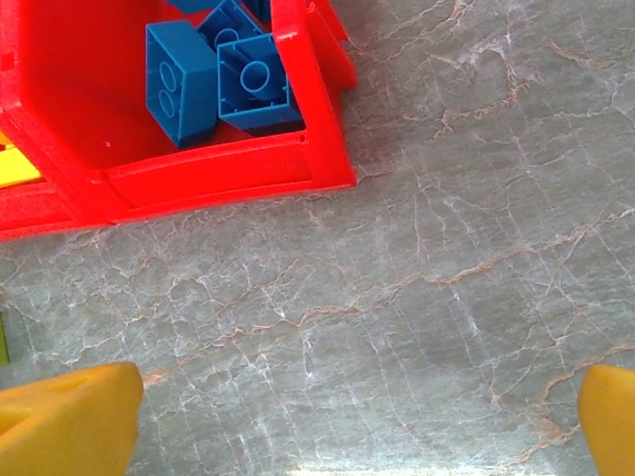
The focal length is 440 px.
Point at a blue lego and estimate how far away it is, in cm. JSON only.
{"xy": [256, 95], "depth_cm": 17.6}
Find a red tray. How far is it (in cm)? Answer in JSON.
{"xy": [75, 17], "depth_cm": 18.5}
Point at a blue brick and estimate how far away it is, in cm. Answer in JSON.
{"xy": [228, 25], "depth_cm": 20.9}
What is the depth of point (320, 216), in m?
0.21
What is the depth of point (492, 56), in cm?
19.3
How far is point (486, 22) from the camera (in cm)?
19.5
